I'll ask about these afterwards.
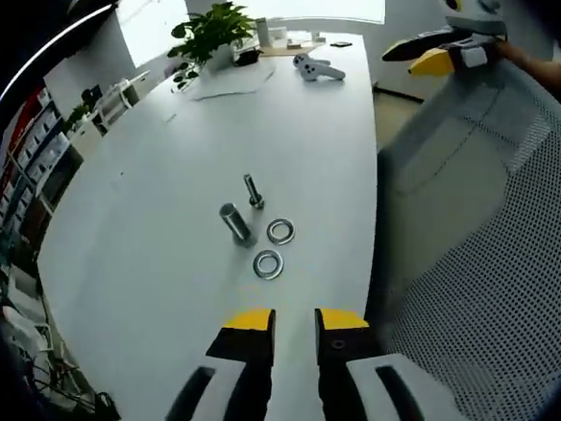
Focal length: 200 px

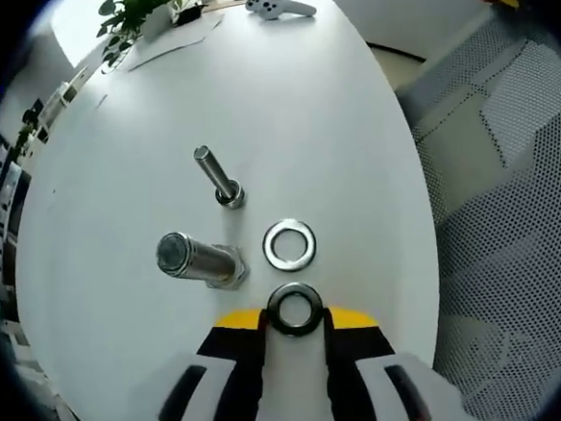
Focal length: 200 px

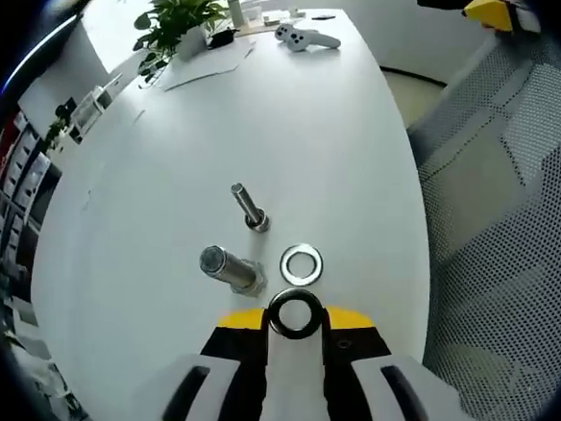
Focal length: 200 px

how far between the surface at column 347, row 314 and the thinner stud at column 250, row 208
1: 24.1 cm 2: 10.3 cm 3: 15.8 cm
2: 10.3 cm

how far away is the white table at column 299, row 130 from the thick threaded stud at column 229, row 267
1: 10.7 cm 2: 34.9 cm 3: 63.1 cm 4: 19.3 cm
4: 19.3 cm

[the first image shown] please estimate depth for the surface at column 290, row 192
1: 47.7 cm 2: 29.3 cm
2: 29.3 cm

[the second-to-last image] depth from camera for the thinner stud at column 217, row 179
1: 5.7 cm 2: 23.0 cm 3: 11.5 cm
3: 11.5 cm

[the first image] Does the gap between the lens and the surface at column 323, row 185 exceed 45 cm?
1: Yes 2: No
2: No

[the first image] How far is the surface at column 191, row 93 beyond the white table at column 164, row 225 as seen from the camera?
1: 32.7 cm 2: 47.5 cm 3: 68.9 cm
1: 32.7 cm

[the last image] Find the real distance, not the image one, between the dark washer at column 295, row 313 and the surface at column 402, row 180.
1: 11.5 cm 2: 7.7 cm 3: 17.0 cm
3: 17.0 cm

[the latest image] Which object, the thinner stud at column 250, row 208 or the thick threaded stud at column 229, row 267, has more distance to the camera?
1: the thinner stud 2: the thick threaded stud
1: the thinner stud

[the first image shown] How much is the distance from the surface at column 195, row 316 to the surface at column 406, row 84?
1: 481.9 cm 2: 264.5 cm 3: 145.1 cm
2: 264.5 cm

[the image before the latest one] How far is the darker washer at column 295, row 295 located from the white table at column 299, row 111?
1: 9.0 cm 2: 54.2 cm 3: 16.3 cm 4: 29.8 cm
3: 16.3 cm

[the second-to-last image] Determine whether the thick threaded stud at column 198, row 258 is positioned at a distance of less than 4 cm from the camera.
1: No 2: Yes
1: No

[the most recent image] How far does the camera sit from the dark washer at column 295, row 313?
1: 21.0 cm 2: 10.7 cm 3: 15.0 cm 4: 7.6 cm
3: 15.0 cm

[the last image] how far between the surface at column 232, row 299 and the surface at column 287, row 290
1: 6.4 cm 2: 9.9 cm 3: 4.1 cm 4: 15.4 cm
1: 6.4 cm

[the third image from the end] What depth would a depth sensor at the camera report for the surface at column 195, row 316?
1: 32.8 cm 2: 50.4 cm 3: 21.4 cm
3: 21.4 cm

